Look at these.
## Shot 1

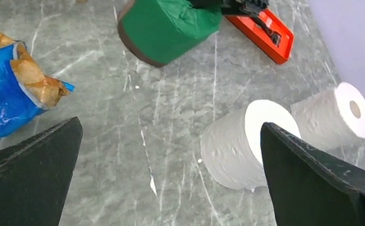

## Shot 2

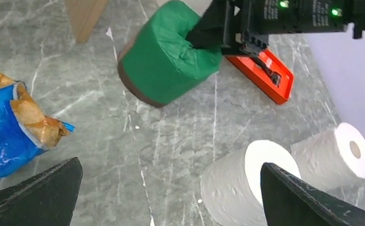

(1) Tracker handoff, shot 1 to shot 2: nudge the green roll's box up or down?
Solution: Down.
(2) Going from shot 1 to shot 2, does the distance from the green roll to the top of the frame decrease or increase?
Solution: Increase.
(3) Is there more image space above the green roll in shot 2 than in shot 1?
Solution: Yes.
